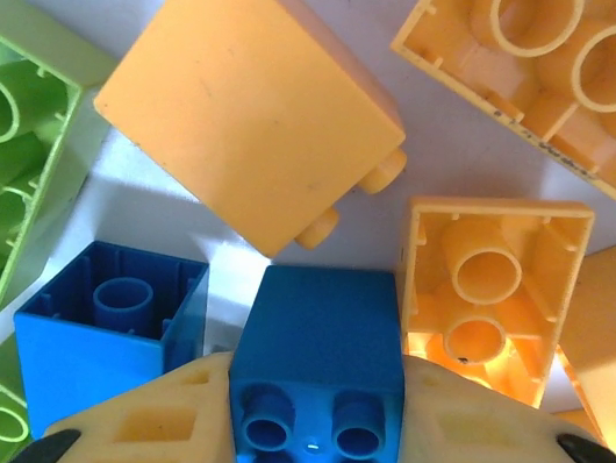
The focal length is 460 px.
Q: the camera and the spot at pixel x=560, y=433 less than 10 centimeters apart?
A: yes
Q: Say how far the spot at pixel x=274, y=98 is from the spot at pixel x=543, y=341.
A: It's about 71 millimeters.
